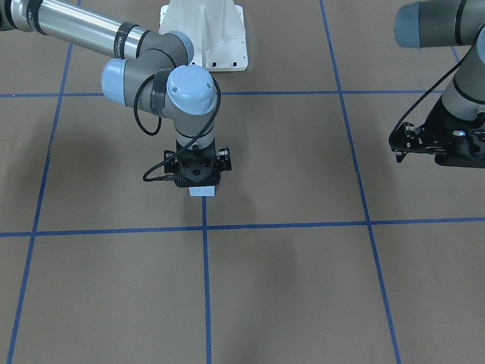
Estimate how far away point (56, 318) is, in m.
0.734
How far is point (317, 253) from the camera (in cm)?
82.1
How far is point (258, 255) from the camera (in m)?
0.812
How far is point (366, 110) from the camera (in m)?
1.006
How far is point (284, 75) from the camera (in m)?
1.038
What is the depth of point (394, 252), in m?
0.835
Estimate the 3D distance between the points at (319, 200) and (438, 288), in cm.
33.1
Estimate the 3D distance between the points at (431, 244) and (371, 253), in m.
0.153
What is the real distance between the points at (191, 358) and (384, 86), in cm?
90.6
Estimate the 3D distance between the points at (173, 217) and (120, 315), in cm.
24.4
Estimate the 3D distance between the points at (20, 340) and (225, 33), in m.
0.948
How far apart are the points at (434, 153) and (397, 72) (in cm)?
64.6
